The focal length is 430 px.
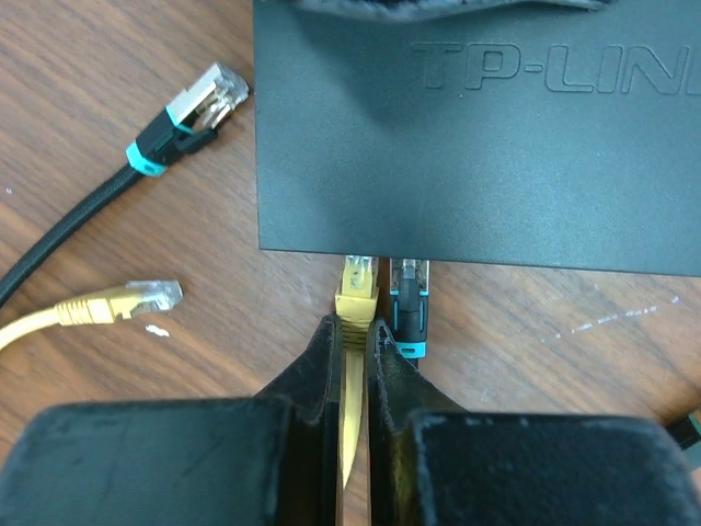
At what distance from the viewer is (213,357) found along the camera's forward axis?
0.165 m

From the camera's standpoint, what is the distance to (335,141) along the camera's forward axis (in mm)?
113

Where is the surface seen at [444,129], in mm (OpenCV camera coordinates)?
(21, -35, 109)

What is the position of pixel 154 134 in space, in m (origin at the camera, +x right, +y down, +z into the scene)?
(-0.063, -0.042, 0.131)

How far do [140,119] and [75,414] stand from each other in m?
0.135

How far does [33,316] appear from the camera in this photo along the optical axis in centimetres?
16.1

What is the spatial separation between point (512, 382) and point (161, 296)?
0.128m

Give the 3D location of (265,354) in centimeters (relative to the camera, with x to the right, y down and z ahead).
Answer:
(-3.5, 3.2, 16.2)

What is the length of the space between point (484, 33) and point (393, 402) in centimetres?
8.8

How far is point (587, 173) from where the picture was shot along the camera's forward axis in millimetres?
108

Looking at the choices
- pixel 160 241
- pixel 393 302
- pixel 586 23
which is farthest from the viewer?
pixel 160 241

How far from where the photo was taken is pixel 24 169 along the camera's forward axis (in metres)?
0.153

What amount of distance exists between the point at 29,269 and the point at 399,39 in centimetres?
15.4

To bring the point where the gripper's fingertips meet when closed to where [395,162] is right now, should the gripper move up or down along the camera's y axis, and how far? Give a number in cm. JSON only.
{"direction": "up", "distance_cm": 4.6}

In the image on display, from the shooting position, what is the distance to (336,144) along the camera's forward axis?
0.113 meters

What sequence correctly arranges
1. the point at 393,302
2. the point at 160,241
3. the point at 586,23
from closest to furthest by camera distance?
the point at 586,23 < the point at 393,302 < the point at 160,241

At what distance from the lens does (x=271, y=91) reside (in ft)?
0.367

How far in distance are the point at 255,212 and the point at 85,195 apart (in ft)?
0.208

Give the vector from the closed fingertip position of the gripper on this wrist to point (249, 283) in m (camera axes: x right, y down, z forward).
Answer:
(-0.038, -0.013, 0.005)

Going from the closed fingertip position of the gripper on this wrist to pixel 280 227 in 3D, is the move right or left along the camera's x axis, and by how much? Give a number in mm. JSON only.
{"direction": "left", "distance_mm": 21}

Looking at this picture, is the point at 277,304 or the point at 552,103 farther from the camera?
the point at 277,304

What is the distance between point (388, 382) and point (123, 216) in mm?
119

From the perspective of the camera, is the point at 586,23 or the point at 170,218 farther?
the point at 170,218

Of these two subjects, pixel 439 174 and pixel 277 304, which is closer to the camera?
pixel 439 174

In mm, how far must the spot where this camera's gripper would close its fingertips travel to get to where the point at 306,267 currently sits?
25

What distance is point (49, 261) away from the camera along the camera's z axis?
16.2cm

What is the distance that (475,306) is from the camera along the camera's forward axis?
147 millimetres
